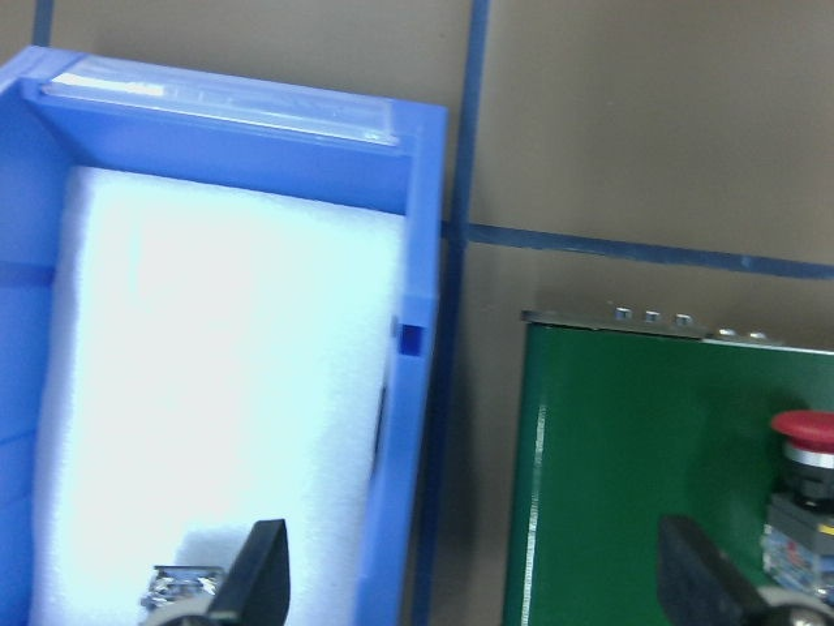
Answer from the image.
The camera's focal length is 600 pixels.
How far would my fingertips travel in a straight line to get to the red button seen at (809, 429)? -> The red button seen at (809, 429) is 175 mm away.
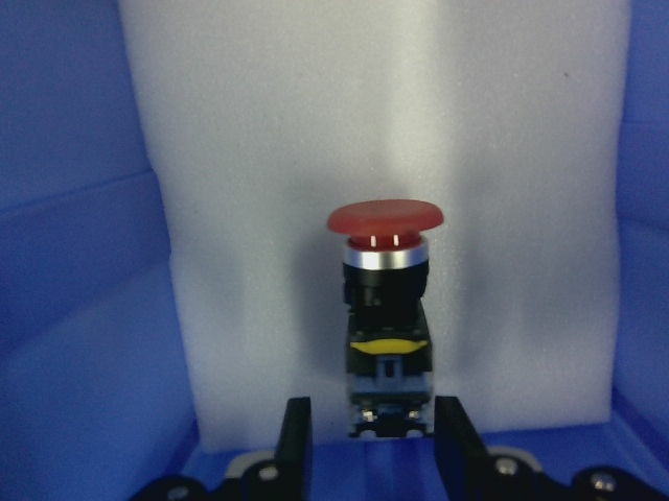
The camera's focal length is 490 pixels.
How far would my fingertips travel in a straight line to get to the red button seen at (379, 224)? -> The red button seen at (379, 224) is 66 mm away.
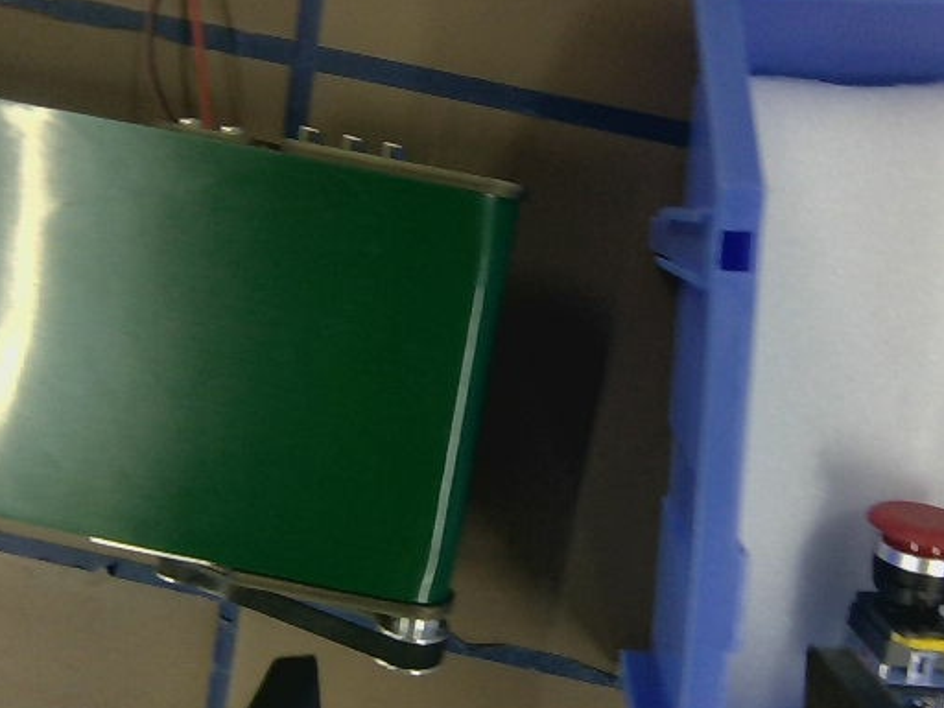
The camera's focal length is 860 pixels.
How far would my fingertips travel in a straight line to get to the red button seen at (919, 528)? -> The red button seen at (919, 528) is 207 mm away.
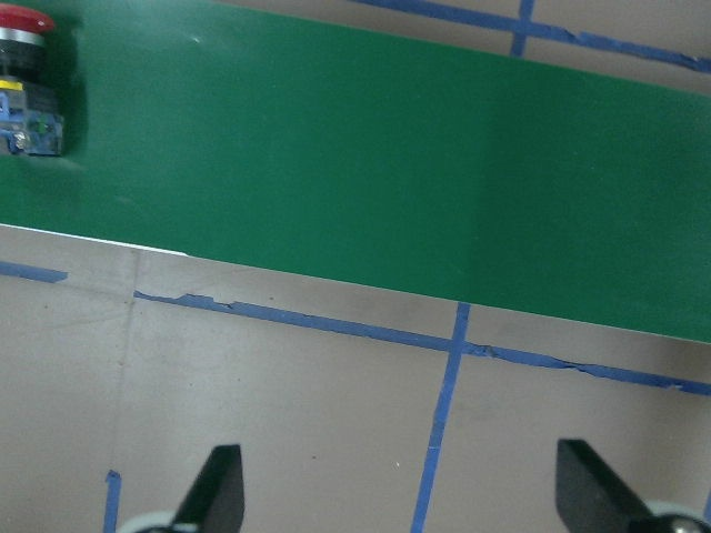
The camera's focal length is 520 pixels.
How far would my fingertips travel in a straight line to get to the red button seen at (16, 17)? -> The red button seen at (16, 17) is 314 mm away.
